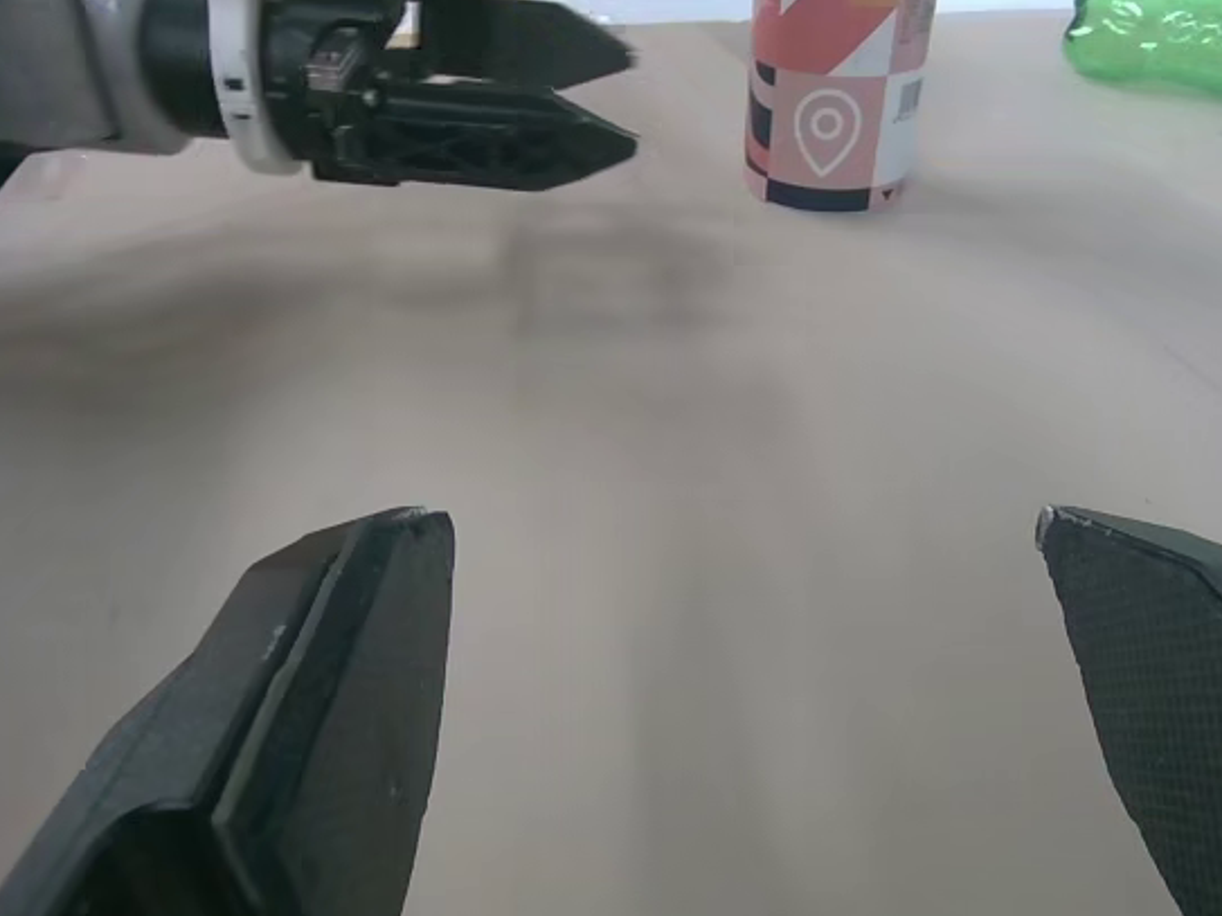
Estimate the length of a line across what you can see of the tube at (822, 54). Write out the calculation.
True size ≈ 6.2 cm
Opposite edges: (753, 50), (924, 61)
Size in pixels = √((924 - 753)² + (61 - 50)²) = 171 px
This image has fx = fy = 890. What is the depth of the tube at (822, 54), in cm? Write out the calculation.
Depth = focal length · true size / size in pixels = 890 · 6.2 / 171 = 32.3 cm
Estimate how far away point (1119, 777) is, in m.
0.09
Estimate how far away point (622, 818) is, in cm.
14.7
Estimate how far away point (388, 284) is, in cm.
29.5
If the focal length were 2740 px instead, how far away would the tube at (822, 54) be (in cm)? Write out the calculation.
Depth = focal length · true size / size in pixels = 2740 · 6.2 / 171 = 99.3 cm
